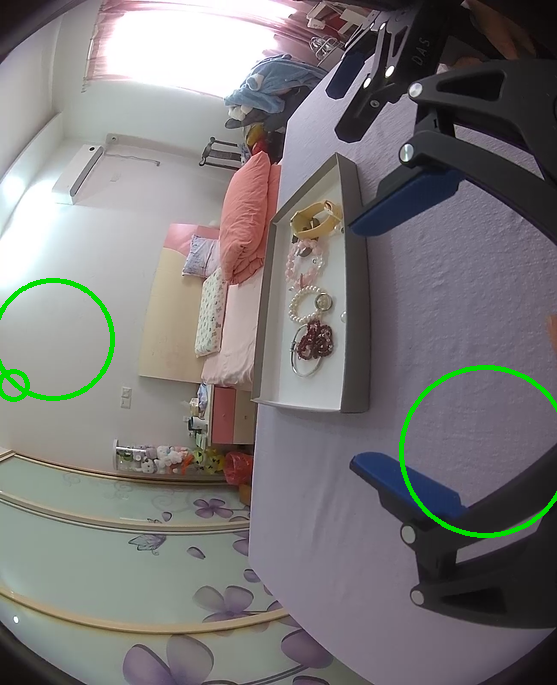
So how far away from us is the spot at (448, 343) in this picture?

170 millimeters

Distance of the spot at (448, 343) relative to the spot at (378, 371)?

75 millimeters

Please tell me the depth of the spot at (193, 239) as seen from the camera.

2236 millimeters

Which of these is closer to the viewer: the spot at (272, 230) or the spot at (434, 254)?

The spot at (434, 254)

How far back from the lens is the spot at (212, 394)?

1886 millimeters

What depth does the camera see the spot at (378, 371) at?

230 millimeters

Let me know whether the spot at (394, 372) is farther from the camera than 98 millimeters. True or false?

True

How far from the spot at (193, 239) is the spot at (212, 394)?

1416 millimeters

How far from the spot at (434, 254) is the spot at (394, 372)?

109 millimeters

